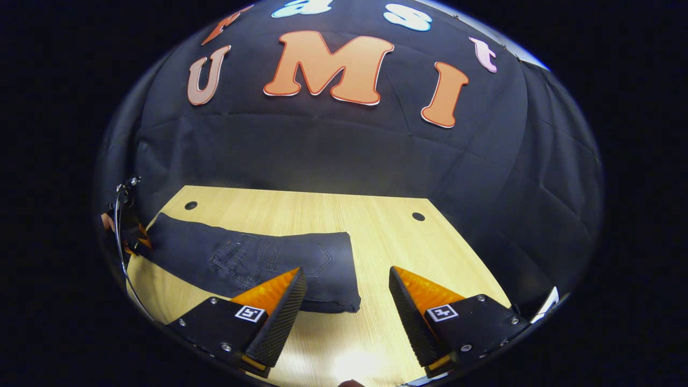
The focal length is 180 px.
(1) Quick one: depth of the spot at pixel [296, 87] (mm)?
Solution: Around 401 mm
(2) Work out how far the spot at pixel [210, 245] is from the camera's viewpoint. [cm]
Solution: Around 31.7 cm
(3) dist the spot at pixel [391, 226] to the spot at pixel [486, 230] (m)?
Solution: Around 0.662 m
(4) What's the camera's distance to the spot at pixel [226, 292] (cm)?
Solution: Around 22.3 cm
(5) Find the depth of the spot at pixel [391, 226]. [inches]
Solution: Around 21.9 in
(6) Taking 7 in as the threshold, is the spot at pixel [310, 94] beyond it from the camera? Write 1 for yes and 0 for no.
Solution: 1
